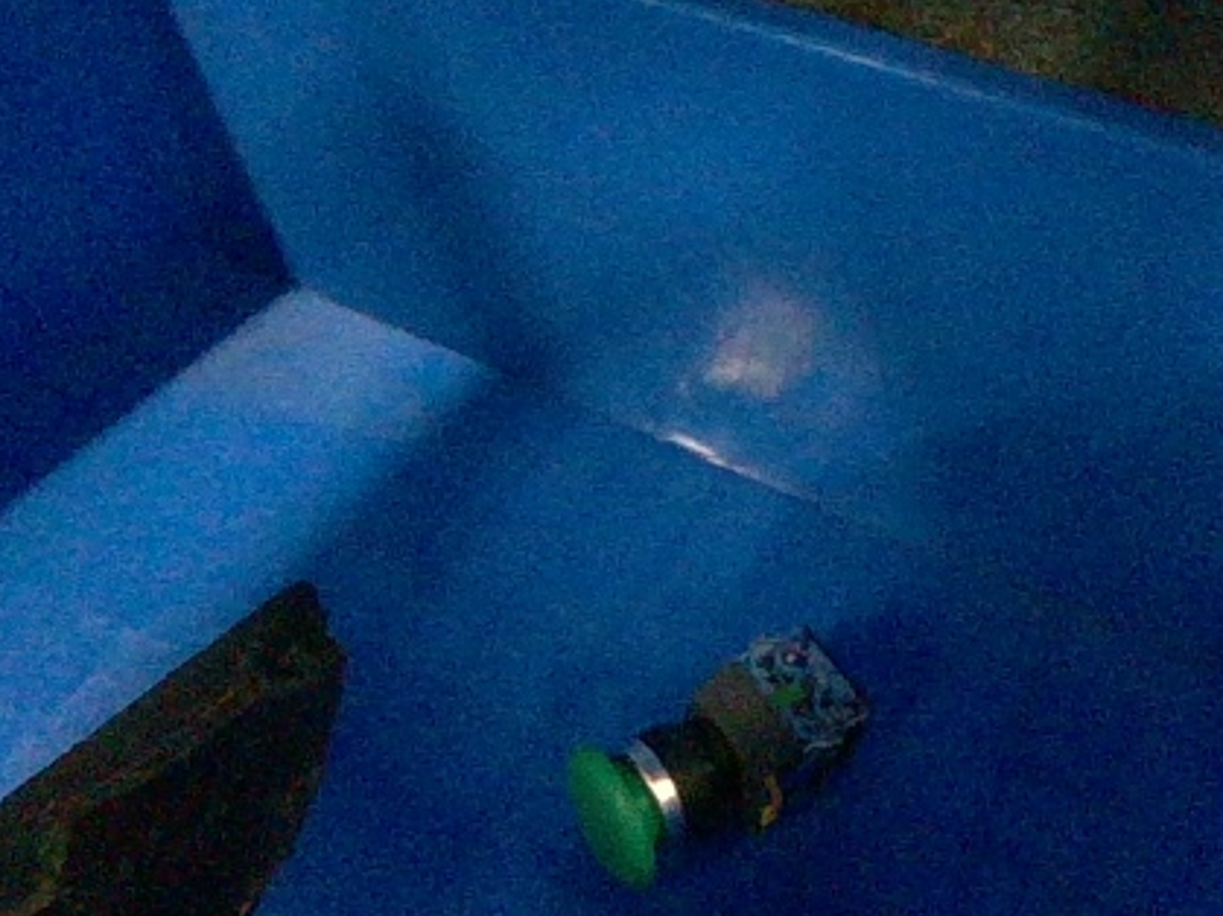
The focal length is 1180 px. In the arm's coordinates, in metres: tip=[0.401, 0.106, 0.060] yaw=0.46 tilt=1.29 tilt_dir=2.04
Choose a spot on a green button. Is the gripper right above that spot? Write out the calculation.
Green button: at (710, 757)
Going straight down, the gripper lands: below the image
Offset right in the image ≈ -0.014 m
Offset up in the image ≈ 0.080 m
Image right, in the arm's axes = (cos(yaw), sin(yaw)) = (cos(0.46), sin(0.46)) = (0.896, 0.444)
Image up, in the arm's axes = (-sin(yaw), cos(yaw)) = (-0.444, 0.896)
Move = offset right × image right + offset up × image up = -0.014 × (0.896, 0.444) + 0.080 × (-0.444, 0.896) = (-0.048, 0.065) m
Goal = tip + move = (0.401, 0.106) + (-0.048, 0.065) = (0.353, 0.171) m
Length of the move = √((-0.048)² + 0.065²) = 0.081 m
Lined up (within 0.02 m)? 0.081 ≥ 0.02, so no
